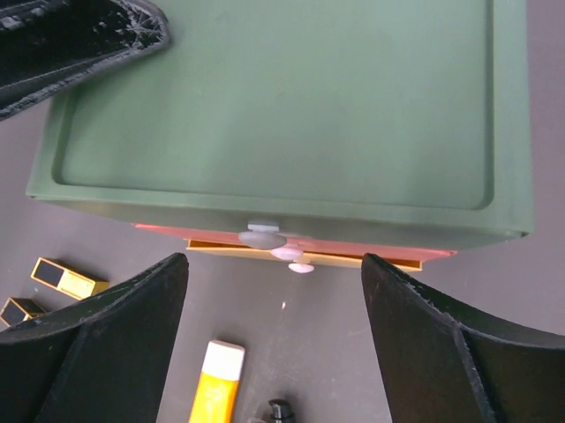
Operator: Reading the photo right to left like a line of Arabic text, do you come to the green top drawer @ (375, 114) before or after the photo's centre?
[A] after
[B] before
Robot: [B] before
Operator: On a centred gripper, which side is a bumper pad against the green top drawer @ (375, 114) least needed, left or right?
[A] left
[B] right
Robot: [A] left
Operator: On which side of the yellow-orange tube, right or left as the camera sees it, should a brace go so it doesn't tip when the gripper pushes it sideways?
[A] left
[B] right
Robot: [A] left
